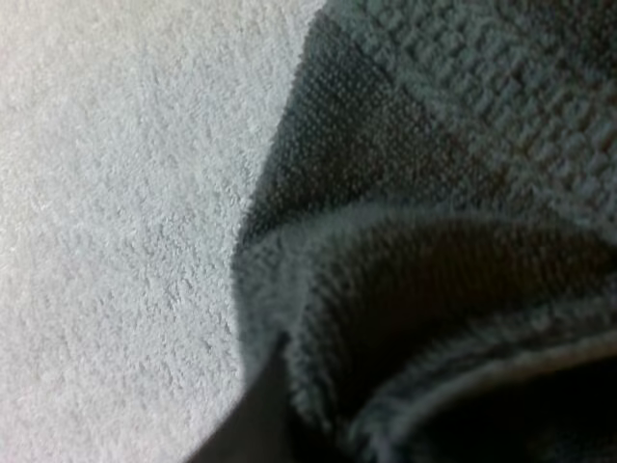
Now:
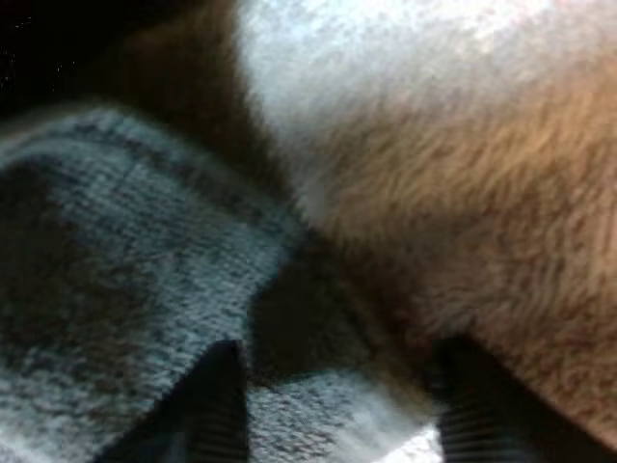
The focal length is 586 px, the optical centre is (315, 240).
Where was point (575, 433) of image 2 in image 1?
on the gripper
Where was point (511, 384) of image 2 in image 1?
on the gripper
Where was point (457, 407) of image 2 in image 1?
on the gripper
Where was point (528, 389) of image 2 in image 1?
on the gripper
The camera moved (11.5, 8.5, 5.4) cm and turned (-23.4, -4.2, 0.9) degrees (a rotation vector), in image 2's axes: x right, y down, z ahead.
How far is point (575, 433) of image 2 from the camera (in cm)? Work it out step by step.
In image 1: it moves with the camera, so can't triangulate
Depth ≈ 8.1 cm
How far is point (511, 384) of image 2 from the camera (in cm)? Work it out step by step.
In image 1: it moves with the camera, so can't triangulate
Depth ≈ 9.6 cm
